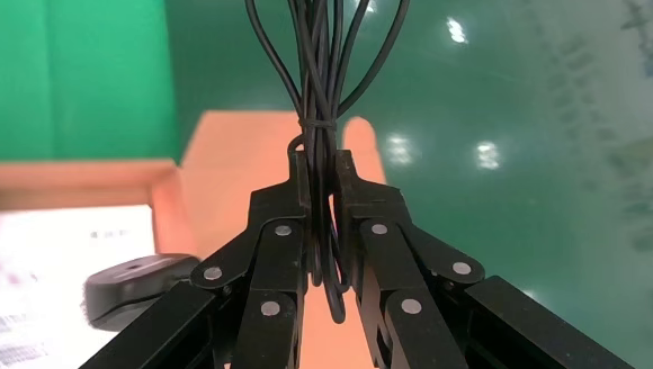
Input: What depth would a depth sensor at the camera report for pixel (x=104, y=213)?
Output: Around 0.388 metres.
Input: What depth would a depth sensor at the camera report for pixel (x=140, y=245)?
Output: Around 0.401 metres.
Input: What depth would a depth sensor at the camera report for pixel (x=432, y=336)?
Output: Around 0.083 metres.
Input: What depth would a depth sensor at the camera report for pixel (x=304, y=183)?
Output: Around 0.136 metres.
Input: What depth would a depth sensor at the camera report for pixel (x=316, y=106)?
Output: Around 0.144 metres.
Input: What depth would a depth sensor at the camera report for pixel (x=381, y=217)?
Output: Around 0.121 metres.
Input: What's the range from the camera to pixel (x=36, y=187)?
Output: Around 0.354 metres.
